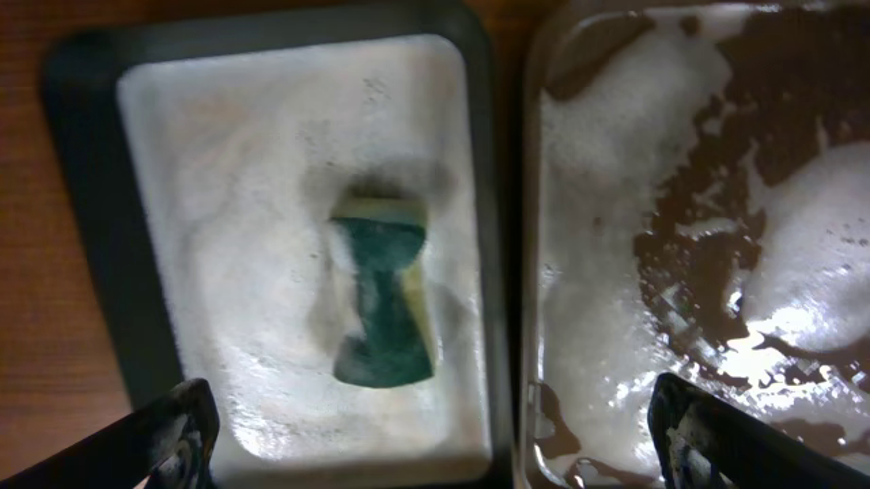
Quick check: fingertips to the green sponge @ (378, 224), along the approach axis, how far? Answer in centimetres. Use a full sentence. The approach depth from the fingertips to the green sponge is about 11.6cm.
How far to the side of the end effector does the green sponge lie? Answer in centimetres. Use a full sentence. The left/right gap between the gripper fingers and the green sponge measures 2.6cm left.
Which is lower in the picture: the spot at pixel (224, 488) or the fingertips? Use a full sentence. The spot at pixel (224, 488) is lower in the picture.
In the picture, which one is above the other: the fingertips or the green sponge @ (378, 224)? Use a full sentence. The green sponge @ (378, 224) appears above the fingertips in the picture.
